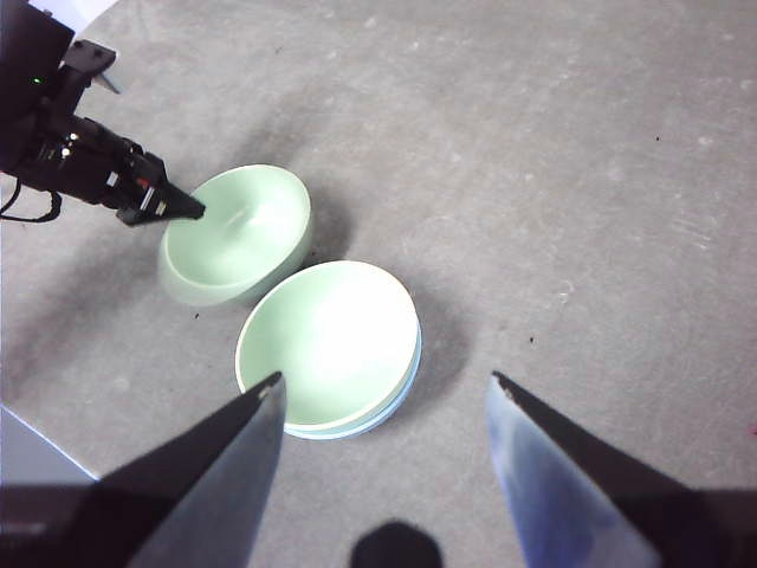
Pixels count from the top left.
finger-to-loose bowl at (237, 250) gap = 42.4cm.
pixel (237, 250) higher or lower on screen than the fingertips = Higher.
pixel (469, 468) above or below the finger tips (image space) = Below.
